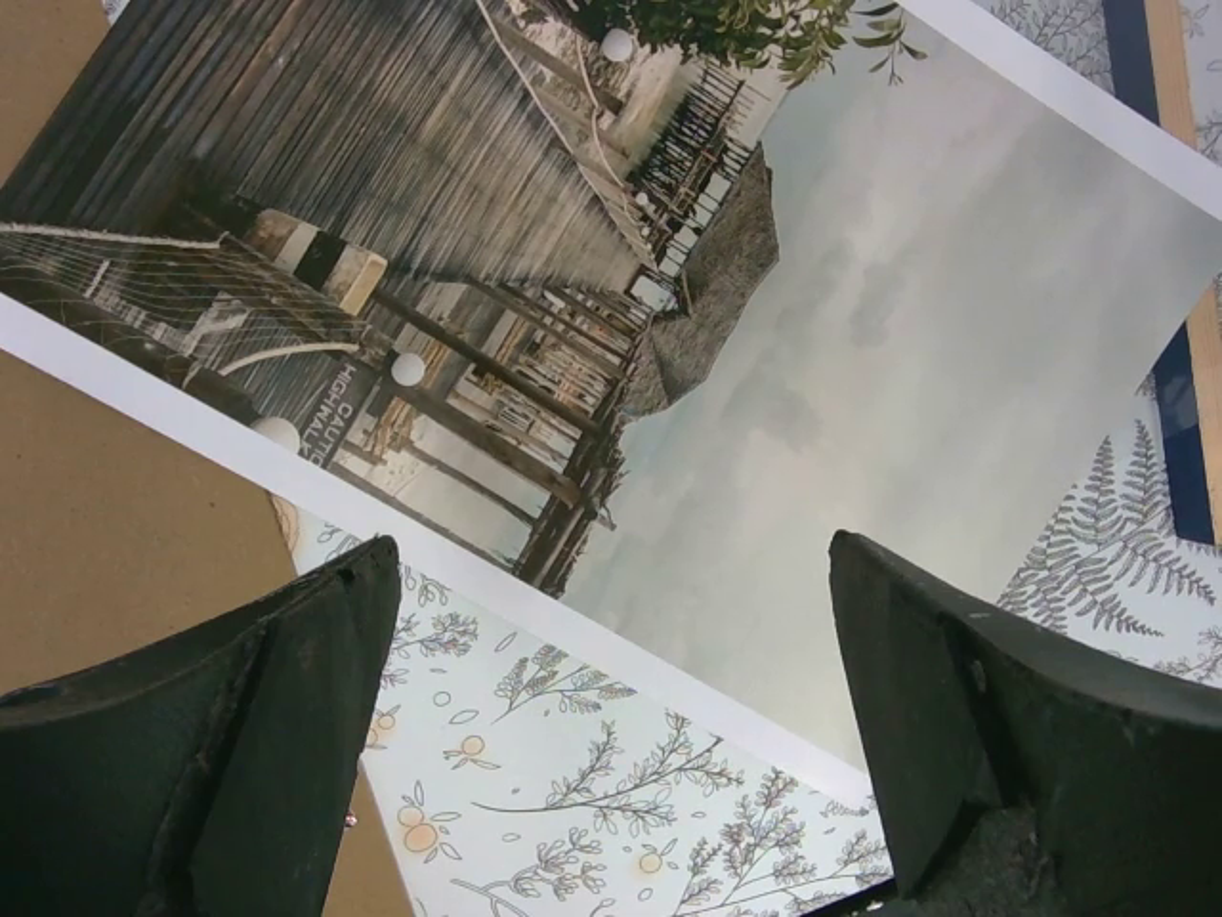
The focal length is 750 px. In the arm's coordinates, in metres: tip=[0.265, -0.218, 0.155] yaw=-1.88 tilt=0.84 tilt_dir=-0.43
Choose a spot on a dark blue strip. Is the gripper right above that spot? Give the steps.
Dark blue strip: at (1186, 488)
Going straight down, the gripper lands at: (567, 498)
Offset right in the picture: about 0.265 m
Offset up in the picture: about 0.002 m
Picture right, in the arm's axes = (cos(yaw), sin(yaw)) = (cos(-1.88), sin(-1.88)) = (-0.304, -0.953)
Picture up, in the arm's axes = (-sin(yaw), cos(yaw)) = (0.953, -0.304)
Move = offset right * picture right + offset up * picture up = 0.265 * (-0.304, -0.953) + 0.002 * (0.953, -0.304) = (-0.079, -0.253) m
Goal = tip + move = (0.265, -0.218) + (-0.079, -0.253) = (0.186, -0.471) m
Length of the move = sqrt((-0.079)^2 + (-0.253)^2) = 0.265 m
Lined up (within 0.02 m)? 0.265 >= 0.02, so no
